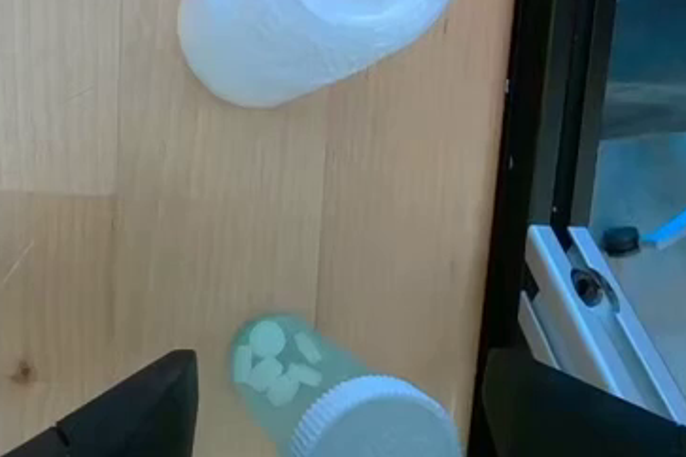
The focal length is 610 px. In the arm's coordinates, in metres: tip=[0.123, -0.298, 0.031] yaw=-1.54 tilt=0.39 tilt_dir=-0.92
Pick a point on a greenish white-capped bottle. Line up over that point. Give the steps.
Greenish white-capped bottle: at (331, 429)
Where the gripper would land: (338, 380)
Gap right in the picture ≈ -0.010 m
Gap up in the picture ≈ -0.001 m
Picture right, in the arm's axes = (cos(yaw), sin(yaw)) = (cos(-1.54), sin(-1.54)) = (0.031, -1.000)
Picture up, in the arm's axes = (-sin(yaw), cos(yaw)) = (1.000, 0.031)
Move = gap right · picture right + gap up · picture up = -0.010 · (0.031, -1.000) + (-0.001) · (1.000, 0.031) = (-0.001, 0.010) m
Target = tip + move = (0.123, -0.298) + (-0.001, 0.010) = (0.122, -0.288) m
Distance to move = √((-0.001)² + 0.010²) = 0.010 m
Lined up before moving (within 0.02 m)? 0.010 < 0.02, so yes
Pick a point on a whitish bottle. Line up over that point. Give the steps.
Whitish bottle: at (314, 4)
Where the gripper would land: (338, 380)
Gap right in the picture ≈ -0.013 m
Gap up in the picture ≈ 0.056 m
Picture right, in the arm's axes = (cos(yaw), sin(yaw)) = (cos(-1.54), sin(-1.54)) = (0.031, -1.000)
Picture up, in the arm's axes = (-sin(yaw), cos(yaw)) = (1.000, 0.031)
Move = gap right · picture right + gap up · picture up = -0.013 · (0.031, -1.000) + 0.056 · (1.000, 0.031) = (0.056, 0.015) m
Target = tip + move = (0.123, -0.298) + (0.056, 0.015) = (0.179, -0.283) m
Distance to move = √(0.056² + 0.015²) = 0.058 m
Lined up before moving (within 0.02 m)? 0.058 ≥ 0.02, so no
